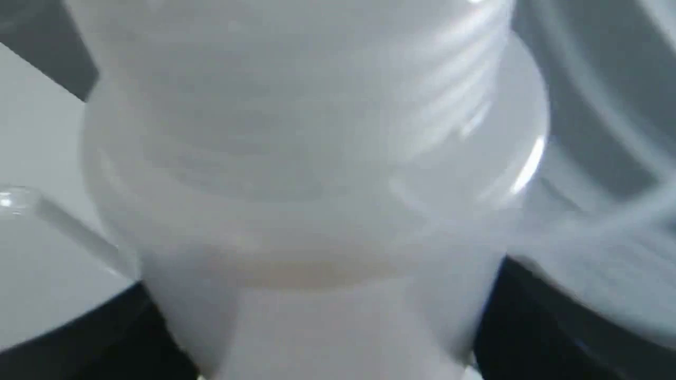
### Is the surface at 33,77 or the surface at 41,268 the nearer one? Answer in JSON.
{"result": "surface at 41,268"}

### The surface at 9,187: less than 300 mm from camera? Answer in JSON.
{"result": false}

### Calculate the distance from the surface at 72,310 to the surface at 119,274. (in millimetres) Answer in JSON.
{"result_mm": 51}

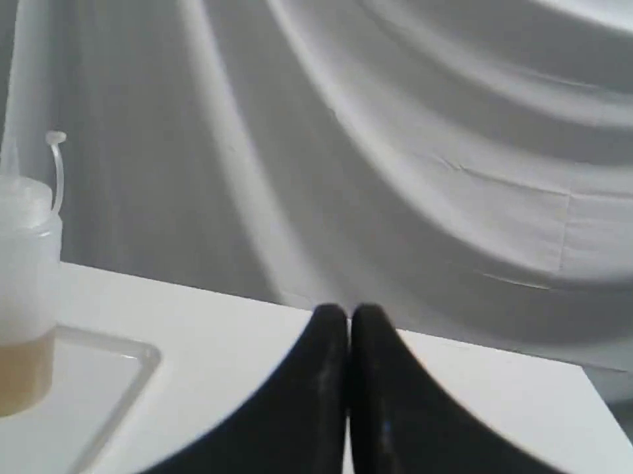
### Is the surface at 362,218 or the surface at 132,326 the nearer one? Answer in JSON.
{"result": "surface at 132,326"}

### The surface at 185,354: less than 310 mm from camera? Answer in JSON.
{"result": false}

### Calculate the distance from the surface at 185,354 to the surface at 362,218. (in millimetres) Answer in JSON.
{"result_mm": 383}

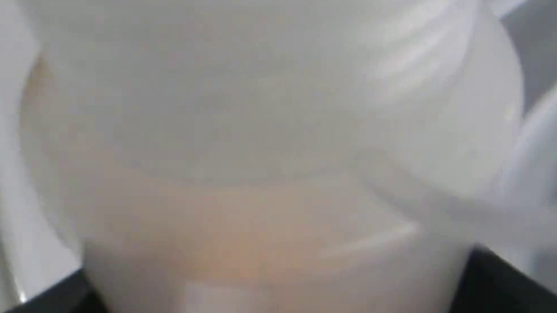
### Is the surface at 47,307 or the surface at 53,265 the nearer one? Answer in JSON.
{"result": "surface at 47,307"}

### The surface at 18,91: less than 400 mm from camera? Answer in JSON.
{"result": true}

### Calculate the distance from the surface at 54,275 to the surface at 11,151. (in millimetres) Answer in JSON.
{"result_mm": 68}

